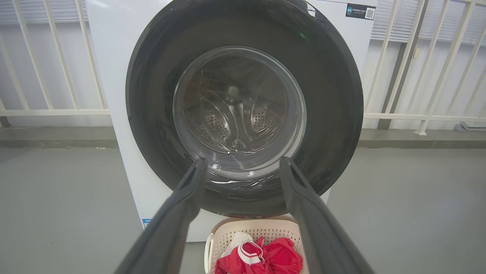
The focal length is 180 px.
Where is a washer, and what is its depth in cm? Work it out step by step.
Pixel: (230, 67)
Edge pixels: (112, 120), (362, 120)
Span in pixels = 362 - 112 = 250 px
Physical span: about 54.0 cm
Distance = focal length * physical span / span in pixels = 180 * 54.0 / 250 = 38.9 cm
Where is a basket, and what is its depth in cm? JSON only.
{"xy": [281, 227], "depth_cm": 55.9}
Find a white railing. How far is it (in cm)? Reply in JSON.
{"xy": [412, 98], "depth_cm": 133.5}
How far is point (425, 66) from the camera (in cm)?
123.2
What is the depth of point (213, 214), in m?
0.557
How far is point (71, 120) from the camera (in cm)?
123.2
